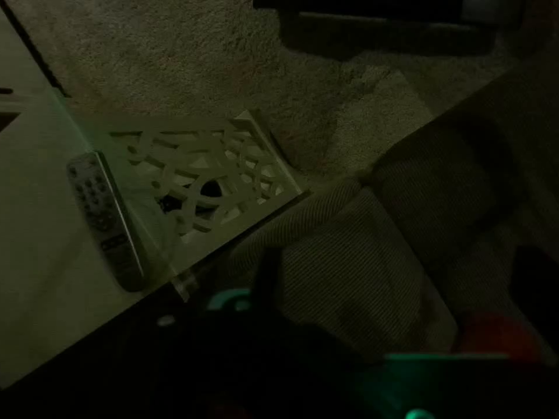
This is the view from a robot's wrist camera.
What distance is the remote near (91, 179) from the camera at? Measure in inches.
18.7 in
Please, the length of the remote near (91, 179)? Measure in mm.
164 mm
